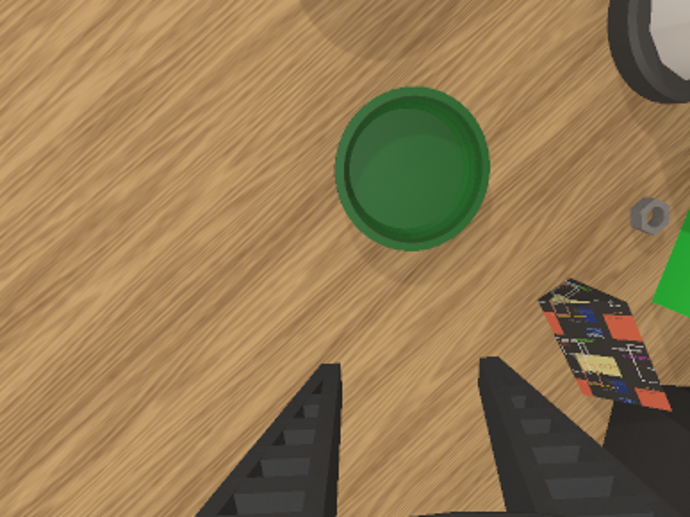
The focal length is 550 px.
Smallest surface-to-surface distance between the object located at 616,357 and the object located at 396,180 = 7 centimeters
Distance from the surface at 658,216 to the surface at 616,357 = 9 centimeters
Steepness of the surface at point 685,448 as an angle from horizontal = 90°
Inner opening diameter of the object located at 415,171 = 7 centimeters
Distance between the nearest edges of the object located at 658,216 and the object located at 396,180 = 10 centimeters
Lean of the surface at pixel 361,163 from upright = 89°
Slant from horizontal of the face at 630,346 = 65°
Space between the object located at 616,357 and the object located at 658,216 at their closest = 5 centimeters
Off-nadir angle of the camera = 16°
